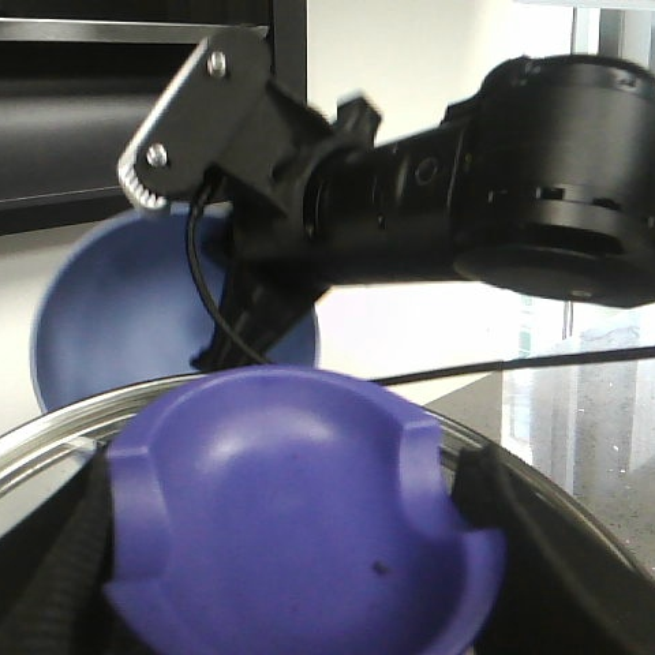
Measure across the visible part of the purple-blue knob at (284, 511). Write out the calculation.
Real size ≈ 5.3 cm
Endpoints: (113, 511), (457, 511)
Size in the image = 457 - 113 = 344 px
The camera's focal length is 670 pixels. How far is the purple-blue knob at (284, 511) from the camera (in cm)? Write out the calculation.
Depth = focal length * real size / size in the image = 670 * 5.3 / 344 = 10.3 cm
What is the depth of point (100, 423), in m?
0.180
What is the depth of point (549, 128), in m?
0.190
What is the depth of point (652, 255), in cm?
18.1
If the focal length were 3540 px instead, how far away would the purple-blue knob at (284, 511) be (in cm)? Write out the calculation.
Depth = focal length * real size / size in the image = 3540 * 5.3 / 344 = 54.5 cm
